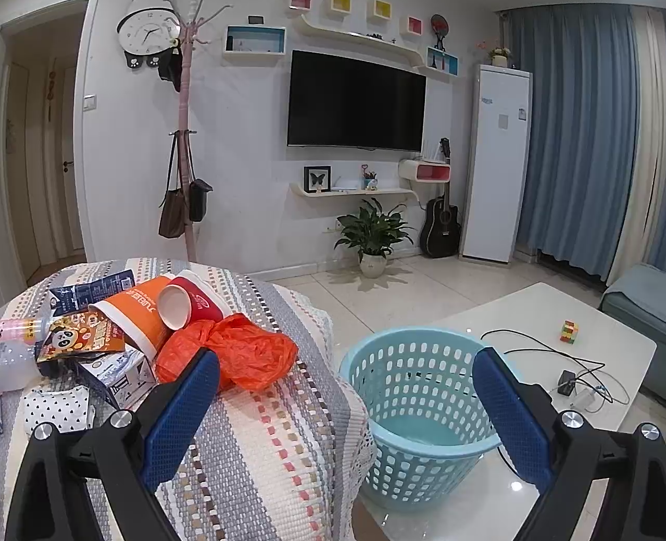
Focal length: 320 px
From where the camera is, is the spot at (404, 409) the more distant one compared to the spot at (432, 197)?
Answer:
no
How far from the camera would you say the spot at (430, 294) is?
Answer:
Around 2.03 metres.
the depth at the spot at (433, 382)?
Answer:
It's 0.53 metres away.
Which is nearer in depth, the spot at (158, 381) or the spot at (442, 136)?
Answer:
The spot at (158, 381) is nearer the lens.
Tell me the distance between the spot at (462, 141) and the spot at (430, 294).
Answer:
I'd say 1.44 metres.
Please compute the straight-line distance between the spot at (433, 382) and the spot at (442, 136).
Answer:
Somewhere around 2.37 metres.
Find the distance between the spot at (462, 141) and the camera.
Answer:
2.48 metres or so.
